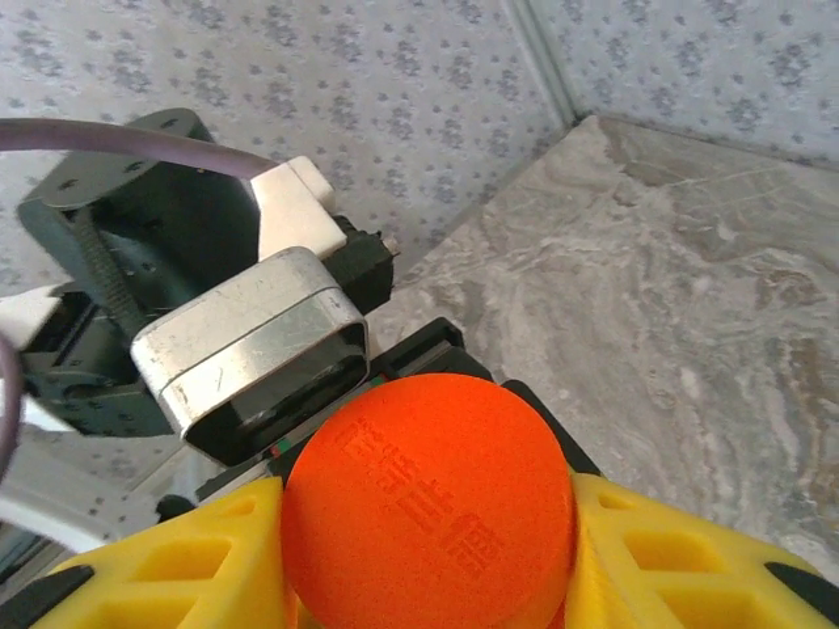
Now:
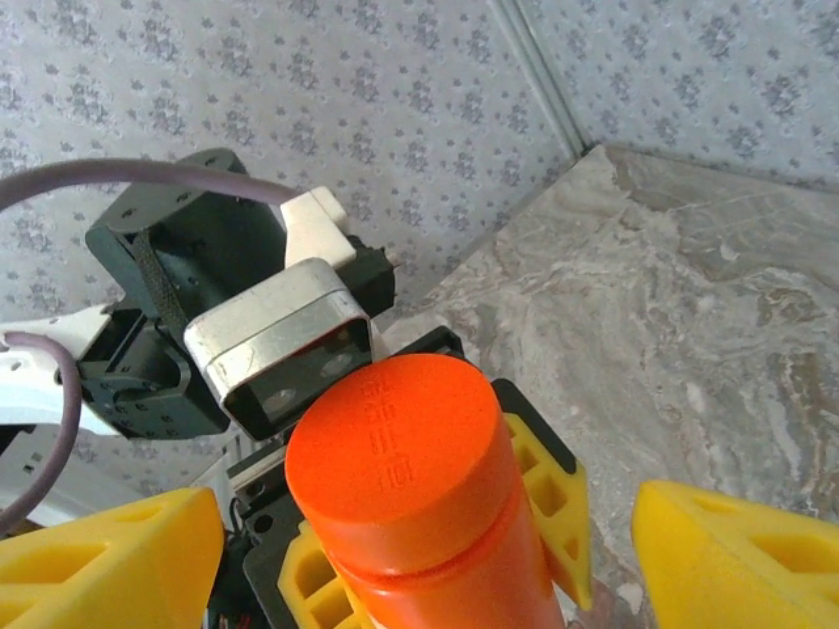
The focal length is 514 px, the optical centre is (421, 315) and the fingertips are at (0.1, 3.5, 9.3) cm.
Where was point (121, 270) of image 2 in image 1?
[62, 251]
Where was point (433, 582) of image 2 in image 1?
out of view
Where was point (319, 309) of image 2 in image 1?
[304, 314]
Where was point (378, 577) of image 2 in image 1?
out of view
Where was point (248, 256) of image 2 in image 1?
[214, 239]
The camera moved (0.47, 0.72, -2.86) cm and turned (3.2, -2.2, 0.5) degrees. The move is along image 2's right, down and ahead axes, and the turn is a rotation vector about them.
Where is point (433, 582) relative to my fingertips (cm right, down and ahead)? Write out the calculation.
In image 1: out of view, so can't triangulate
Estimated depth ≈ 9.5 cm
Right of the camera = (x - centre x) · depth / focal length = (433 - 421) · 9.5 / 514 = 0.2 cm
Down from the camera = (y - centre y) · depth / focal length = (582 - 315) · 9.5 / 514 = 4.9 cm
From the fingertips = (right, down, depth) - fingertips = (0.2, 4.9, 9.5) - (0.1, 3.5, 9.3) = (0.1, 1.4, 0.2) cm
Would the fingertips close on that exact spot? maybe
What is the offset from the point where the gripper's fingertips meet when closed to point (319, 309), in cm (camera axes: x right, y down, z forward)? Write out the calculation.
In image 1: (304, 314)
Lens distortion: small
Corrected for the turn = (304, 314) rotated by (-3.2, 2.2, -0.5) degrees = (325, 344)
Parallax in y = 344 - 309 = 35 px
Pixels from centre = 344 - 315 = 29 px
Depth = (focal length · move down - pixels from centre · move ahead) / parallax = (514 · 0.72 - 29 · (-2.86)) / 35 = (370.08 - (-82.94)) / 35 = 453.02 / 35 = 12.9 cm
Right of the camera = (x - centre x) · depth / focal length = (319 - 421) · 12.9 / 514 = -2.6 cm
Down from the camera = (y - centre y) · depth / focal length = (309 - 315) · 12.9 / 514 = -0.2 cm
From the fingertips = (right, down, depth) - fingertips = (-2.6, -0.2, 12.9) - (0.1, 3.5, 9.3) = (-2.7, -3.7, 3.6) cm
Would the fingertips close on that exact spot? no
